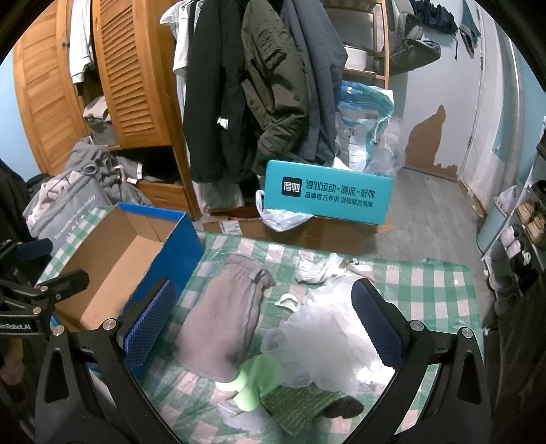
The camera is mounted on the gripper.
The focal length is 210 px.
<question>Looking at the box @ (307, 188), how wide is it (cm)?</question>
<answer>13.0 centimetres.</answer>
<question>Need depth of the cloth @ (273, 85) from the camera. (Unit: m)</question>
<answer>0.472 metres.</answer>
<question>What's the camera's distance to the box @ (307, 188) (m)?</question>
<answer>0.534 metres.</answer>
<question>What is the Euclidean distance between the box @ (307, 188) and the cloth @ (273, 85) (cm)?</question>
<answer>29.2 centimetres.</answer>
